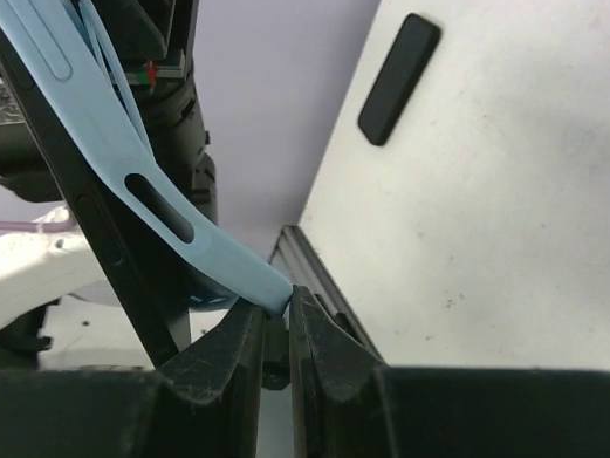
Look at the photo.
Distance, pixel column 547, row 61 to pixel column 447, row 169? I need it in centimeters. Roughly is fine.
around 13 cm
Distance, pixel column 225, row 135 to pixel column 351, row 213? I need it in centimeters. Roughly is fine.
around 25 cm
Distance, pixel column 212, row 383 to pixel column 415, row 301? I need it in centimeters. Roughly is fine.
around 43 cm
